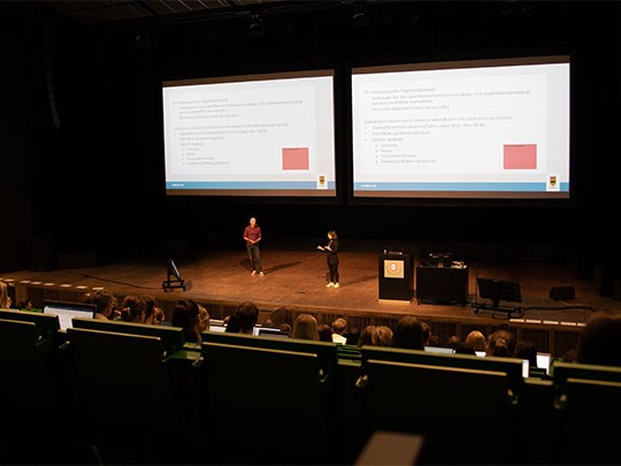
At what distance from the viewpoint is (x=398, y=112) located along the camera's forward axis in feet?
31.5

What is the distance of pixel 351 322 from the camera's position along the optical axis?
343 inches

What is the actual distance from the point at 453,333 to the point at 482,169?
2.57m

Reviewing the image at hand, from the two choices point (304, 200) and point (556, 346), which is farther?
point (304, 200)

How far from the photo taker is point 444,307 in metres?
8.73

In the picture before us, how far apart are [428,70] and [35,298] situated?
7327mm

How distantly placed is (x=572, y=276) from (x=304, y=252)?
5.33m

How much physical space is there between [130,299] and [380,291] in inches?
174

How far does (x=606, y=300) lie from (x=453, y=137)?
125 inches

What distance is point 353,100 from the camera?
9.89 m

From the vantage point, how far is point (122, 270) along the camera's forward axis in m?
11.6

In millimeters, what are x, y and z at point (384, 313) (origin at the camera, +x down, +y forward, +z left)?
(1075, 8416, -990)

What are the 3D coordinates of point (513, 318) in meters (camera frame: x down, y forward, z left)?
(1.08, 8.06, -2.59)

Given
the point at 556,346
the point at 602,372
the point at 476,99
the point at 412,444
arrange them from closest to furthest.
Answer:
the point at 412,444
the point at 602,372
the point at 556,346
the point at 476,99

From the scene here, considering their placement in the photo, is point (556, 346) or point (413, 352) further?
point (556, 346)

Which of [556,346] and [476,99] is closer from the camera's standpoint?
[556,346]

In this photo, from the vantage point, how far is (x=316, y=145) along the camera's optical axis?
10237 millimetres

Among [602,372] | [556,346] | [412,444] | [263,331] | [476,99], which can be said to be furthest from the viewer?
[476,99]

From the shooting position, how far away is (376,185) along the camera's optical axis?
9972 mm

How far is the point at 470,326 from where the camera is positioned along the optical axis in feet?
26.7

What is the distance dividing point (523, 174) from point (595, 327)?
6846mm

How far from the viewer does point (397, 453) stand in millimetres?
1089

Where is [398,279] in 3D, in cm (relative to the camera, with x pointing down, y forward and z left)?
(66, 901, -126)
